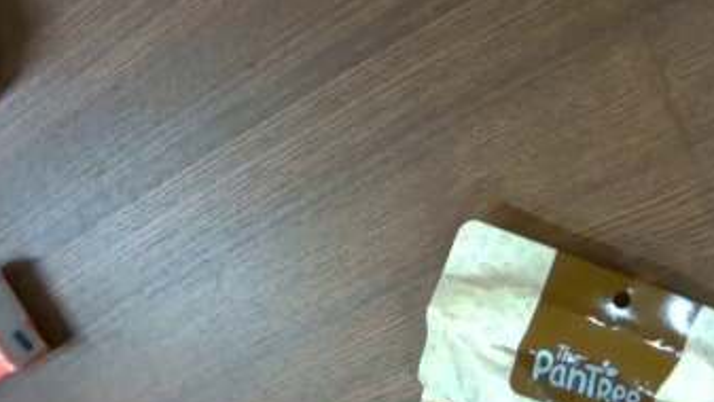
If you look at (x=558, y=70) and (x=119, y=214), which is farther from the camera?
(x=119, y=214)

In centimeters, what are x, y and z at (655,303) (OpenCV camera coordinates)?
(13.1, 4.5, 28.5)

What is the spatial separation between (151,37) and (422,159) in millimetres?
140

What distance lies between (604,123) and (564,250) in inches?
2.36

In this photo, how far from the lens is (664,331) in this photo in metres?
0.28

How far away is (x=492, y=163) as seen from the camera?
30.7 centimetres

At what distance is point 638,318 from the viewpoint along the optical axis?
0.28 metres

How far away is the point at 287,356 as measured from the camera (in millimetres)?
353

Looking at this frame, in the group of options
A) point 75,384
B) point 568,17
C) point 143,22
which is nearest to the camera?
point 568,17

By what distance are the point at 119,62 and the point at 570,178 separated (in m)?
0.22

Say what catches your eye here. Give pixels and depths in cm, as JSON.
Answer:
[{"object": "snack bag", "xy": [592, 384], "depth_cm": 28.4}]

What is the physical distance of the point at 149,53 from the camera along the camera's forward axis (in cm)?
34.1

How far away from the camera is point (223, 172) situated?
34.3cm

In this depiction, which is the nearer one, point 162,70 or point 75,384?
point 162,70

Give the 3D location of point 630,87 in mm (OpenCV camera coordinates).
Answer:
(117, -49, 284)

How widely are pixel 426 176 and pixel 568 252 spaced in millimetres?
74

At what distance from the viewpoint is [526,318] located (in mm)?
287

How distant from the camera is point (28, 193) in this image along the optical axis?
37.4 centimetres
